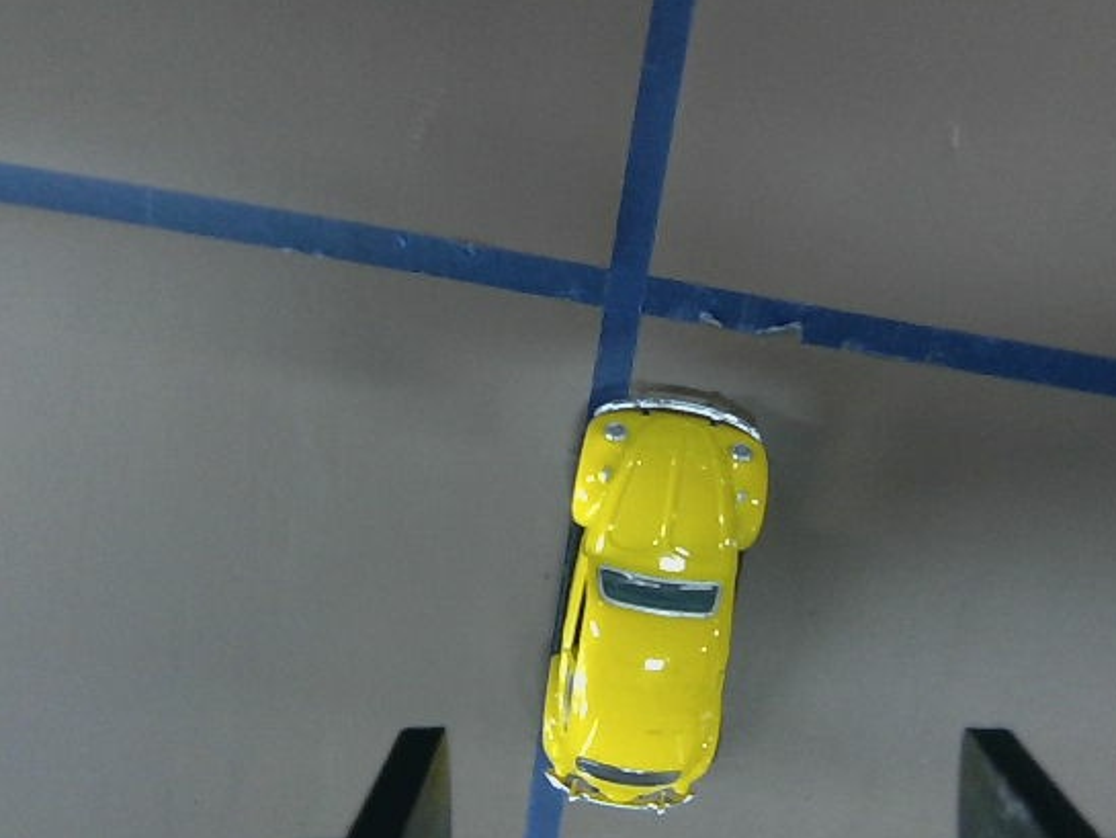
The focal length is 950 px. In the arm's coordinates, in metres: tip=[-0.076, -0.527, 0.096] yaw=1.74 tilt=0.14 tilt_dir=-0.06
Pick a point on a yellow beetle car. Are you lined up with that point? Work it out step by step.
Yellow beetle car: at (668, 507)
Where the gripper would land: (687, 604)
Error right in the picture ~ -0.005 m
Error up in the picture ~ 0.021 m
Picture right, in the arm's axes = (cos(yaw), sin(yaw)) = (cos(1.74), sin(1.74)) = (-0.168, 0.986)
Picture up, in the arm's axes = (-sin(yaw), cos(yaw)) = (-0.986, -0.168)
Move = error right * picture right + error up * picture up = -0.005 * (-0.168, 0.986) + 0.021 * (-0.986, -0.168) = (-0.020, -0.008) m
Target = tip + move = (-0.076, -0.527) + (-0.020, -0.008) = (-0.096, -0.535) m
Length of the move = sqrt((-0.020)**2 + (-0.008)**2) = 0.022 m
Lined up (within 0.02 m)? 0.022 >= 0.02, so no
